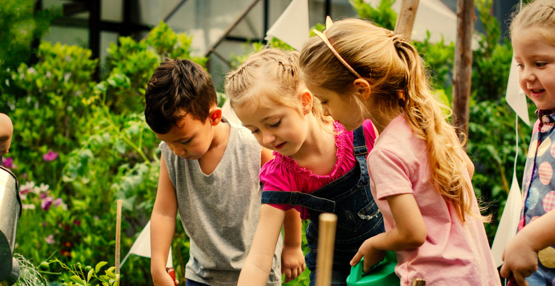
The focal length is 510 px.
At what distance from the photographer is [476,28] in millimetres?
4656

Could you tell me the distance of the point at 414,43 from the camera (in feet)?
11.1

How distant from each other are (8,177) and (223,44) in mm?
3898

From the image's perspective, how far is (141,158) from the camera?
3.23 m

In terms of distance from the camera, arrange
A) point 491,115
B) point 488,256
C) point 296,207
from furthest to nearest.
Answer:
point 491,115 → point 296,207 → point 488,256

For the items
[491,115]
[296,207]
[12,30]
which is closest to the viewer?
[296,207]

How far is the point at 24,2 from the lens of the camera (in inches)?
122

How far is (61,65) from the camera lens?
371cm

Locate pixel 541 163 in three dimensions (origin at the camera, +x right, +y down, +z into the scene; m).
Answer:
(0.67, 0.05, 1.31)

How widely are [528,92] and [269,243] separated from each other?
0.80m

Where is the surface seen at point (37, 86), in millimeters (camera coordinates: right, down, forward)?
(-1711, -401, 3654)

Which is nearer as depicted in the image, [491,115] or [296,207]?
[296,207]

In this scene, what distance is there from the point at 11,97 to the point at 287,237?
254cm

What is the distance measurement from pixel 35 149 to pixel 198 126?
7.88 ft

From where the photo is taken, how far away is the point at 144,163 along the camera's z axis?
2.83 metres

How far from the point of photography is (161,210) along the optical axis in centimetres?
187

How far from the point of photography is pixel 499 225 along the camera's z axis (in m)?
2.12

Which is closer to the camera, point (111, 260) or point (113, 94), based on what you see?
point (111, 260)

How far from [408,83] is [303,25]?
113cm

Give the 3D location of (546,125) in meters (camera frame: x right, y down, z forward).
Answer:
(0.70, -0.04, 1.34)

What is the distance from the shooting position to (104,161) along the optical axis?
3.32m

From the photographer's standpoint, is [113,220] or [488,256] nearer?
[488,256]

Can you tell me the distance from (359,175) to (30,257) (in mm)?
2439
